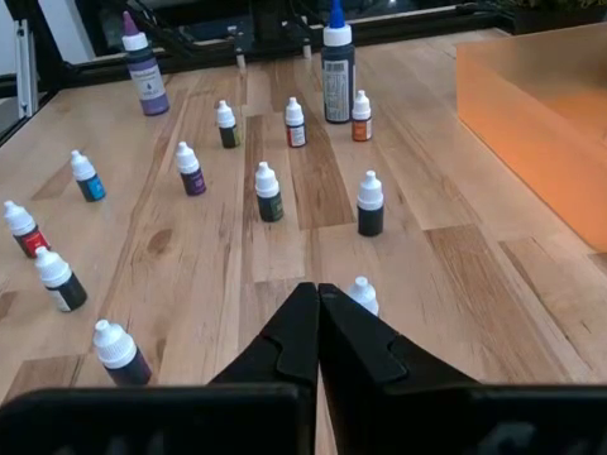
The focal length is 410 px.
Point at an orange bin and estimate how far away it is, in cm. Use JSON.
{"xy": [568, 92], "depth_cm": 42.1}
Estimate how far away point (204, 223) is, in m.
0.338
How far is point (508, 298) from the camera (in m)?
0.239
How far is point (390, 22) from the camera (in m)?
0.669
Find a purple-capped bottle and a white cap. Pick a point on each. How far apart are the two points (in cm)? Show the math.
Purple-capped bottle: at (143, 68), depth ≈ 50.7 cm
White cap: at (115, 345), depth ≈ 20.2 cm
Gap in the image plane ≈ 26.9 cm
Depth gap = 50.7 − 20.2 = 30.5 cm
Distance = √(gap in the image plane² + depth gap²) = √(26.9² + 30.5²) = 40.7 cm
